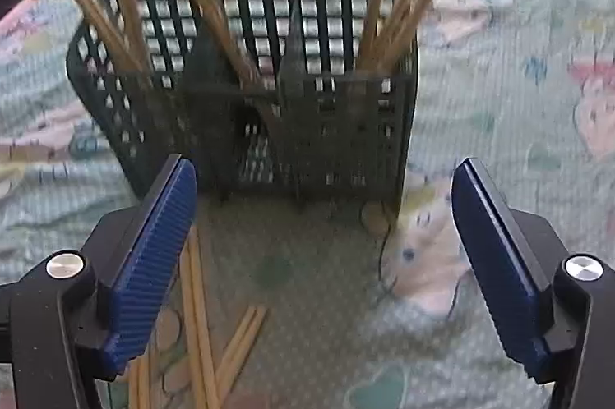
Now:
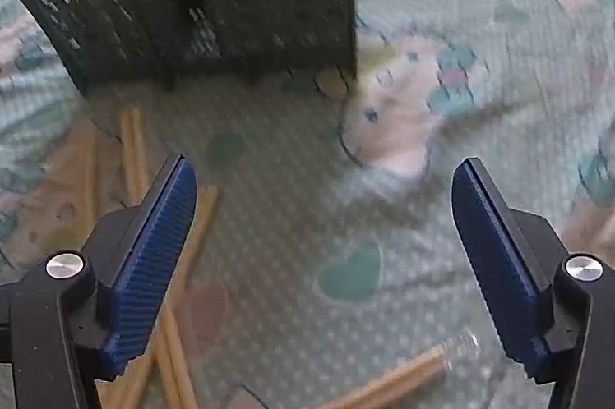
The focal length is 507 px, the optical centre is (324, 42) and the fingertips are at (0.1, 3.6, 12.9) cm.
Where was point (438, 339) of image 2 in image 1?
out of view
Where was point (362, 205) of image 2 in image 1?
[394, 337]
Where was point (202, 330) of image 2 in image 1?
out of view
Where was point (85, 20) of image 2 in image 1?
[145, 129]
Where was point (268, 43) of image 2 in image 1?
[321, 180]
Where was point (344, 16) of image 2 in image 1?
[394, 165]
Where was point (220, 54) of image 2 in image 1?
[273, 176]
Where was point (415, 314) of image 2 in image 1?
out of view
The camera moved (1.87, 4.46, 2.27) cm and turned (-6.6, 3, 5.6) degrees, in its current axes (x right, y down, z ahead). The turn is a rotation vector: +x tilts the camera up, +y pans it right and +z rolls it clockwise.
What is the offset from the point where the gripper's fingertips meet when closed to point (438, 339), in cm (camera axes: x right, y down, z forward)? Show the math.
Same point in image 1: out of view, so can't triangulate
Depth by eye: about 16.6 cm
Right of the camera: about 4.4 cm
Down from the camera: about 11.4 cm
Offset = (right, down, depth) - fingertips = (4.4, 11.4, 16.6) - (0.1, 3.6, 12.9) = (4.3, 7.8, 3.7) cm
Is that point where the fingertips would close? no
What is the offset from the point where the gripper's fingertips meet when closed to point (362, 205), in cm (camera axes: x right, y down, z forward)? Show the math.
Same point in image 1: (394, 337)
Lens distortion: too large to triangulate
Depth by eye: about 21.2 cm
Right of the camera: about 1.7 cm
Down from the camera: about 7.1 cm
Offset = (right, down, depth) - fingertips = (1.7, 7.1, 21.2) - (0.1, 3.6, 12.9) = (1.6, 3.5, 8.3) cm
Is that point where the fingertips would close? no
